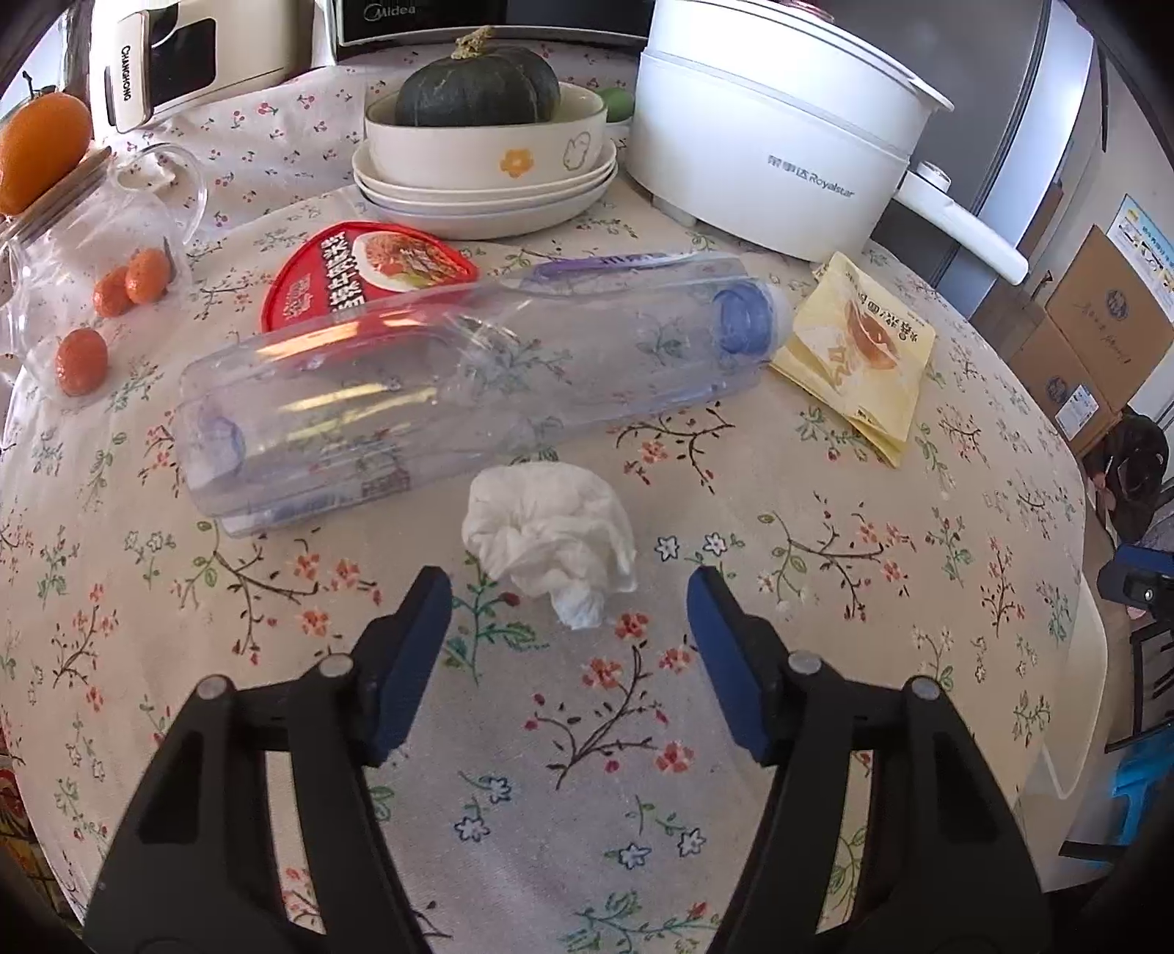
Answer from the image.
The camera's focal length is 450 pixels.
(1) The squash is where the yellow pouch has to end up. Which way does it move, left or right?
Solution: left
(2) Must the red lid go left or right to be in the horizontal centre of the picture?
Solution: right
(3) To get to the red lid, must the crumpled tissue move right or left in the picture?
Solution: left
